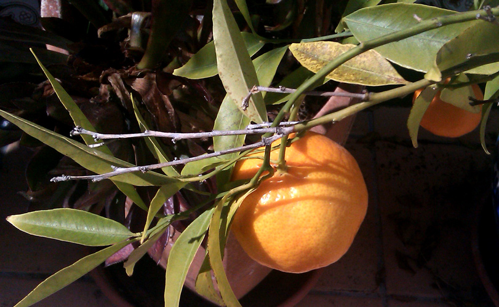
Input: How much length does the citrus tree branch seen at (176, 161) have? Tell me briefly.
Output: 102 mm or so.
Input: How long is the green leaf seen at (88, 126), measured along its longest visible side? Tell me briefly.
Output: Estimated 97 mm.
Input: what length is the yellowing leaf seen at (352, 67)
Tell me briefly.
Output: 56 mm, roughly.
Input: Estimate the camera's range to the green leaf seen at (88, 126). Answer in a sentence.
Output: The depth is 313 mm.
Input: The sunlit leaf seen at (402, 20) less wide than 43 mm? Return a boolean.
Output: True
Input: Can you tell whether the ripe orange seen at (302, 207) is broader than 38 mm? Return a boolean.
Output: True
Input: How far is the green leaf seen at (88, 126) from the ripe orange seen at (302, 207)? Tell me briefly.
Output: 118 mm
